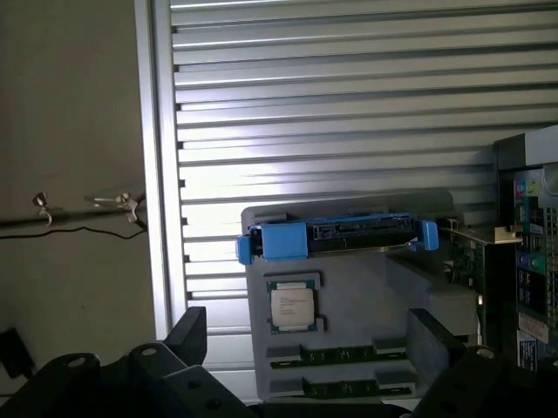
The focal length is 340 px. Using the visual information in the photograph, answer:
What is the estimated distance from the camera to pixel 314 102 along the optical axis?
353 mm

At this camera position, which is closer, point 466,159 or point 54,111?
point 466,159

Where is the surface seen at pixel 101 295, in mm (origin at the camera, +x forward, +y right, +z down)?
(1242, -645, 302)

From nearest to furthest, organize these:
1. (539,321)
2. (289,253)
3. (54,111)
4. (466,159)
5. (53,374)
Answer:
1. (53,374)
2. (289,253)
3. (539,321)
4. (466,159)
5. (54,111)

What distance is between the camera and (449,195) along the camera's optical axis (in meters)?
0.352

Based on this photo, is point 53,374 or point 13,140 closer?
point 53,374

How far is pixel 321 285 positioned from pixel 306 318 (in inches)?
1.45

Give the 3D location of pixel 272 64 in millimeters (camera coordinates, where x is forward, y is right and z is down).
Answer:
(351, -6, -153)

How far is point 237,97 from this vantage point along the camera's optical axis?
0.355 meters

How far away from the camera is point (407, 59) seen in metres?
0.347

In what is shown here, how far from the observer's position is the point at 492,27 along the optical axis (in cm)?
34.3

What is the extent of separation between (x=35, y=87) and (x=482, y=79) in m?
1.434

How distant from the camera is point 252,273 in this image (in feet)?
1.167

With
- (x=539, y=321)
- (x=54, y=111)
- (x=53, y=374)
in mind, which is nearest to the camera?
(x=53, y=374)

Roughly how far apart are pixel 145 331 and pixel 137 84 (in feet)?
2.906

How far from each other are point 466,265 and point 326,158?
6.44 inches

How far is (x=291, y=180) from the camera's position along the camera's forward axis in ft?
1.175

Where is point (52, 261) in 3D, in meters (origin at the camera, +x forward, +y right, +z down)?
(1.248, -0.830, 0.179)

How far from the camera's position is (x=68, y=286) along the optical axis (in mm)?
1249

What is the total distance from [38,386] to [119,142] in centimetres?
127.2

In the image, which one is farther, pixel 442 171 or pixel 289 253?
pixel 442 171

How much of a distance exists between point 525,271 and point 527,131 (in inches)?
5.60

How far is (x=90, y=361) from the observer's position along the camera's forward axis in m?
0.092
